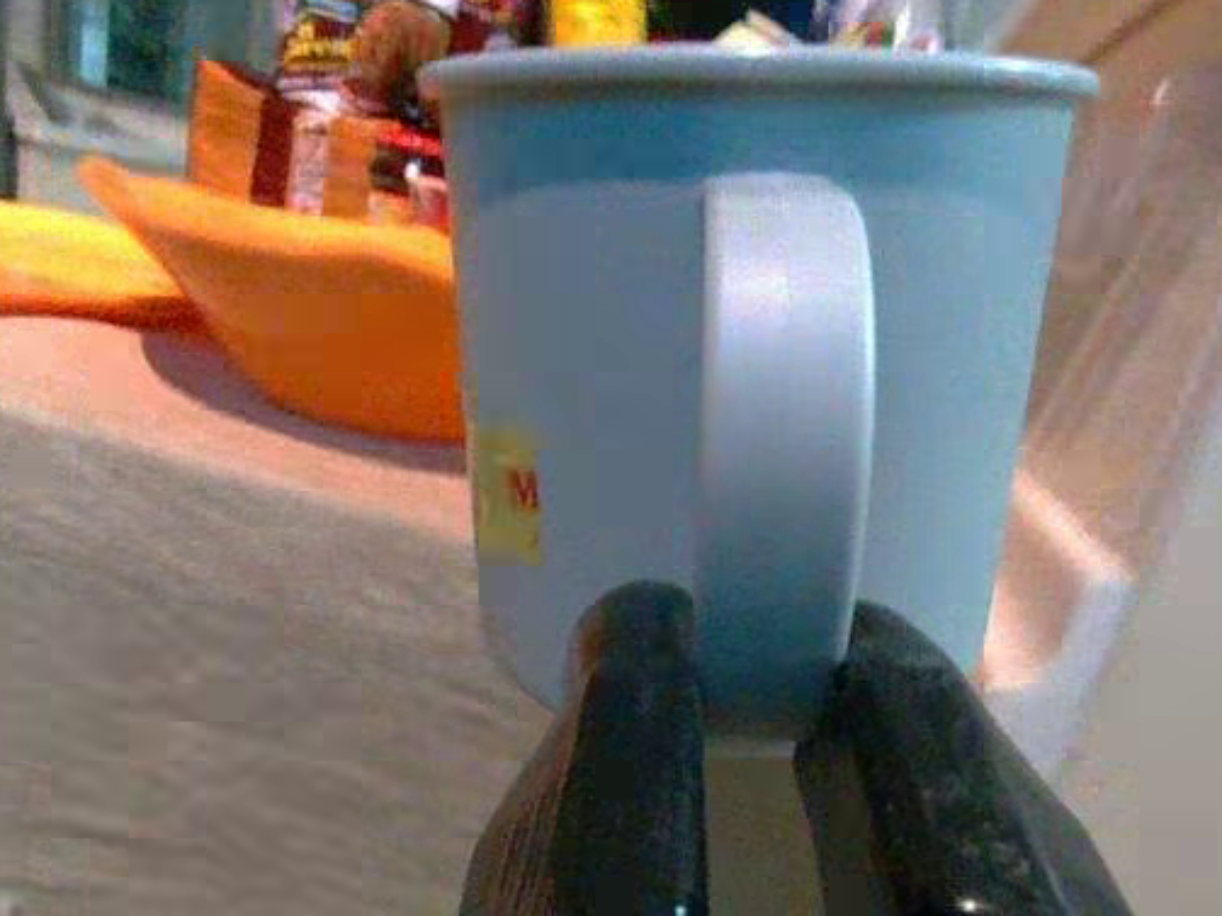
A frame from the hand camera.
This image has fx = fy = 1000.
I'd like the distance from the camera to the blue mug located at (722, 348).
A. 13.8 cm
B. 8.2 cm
B.
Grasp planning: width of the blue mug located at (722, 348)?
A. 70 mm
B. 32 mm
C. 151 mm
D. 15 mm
A.
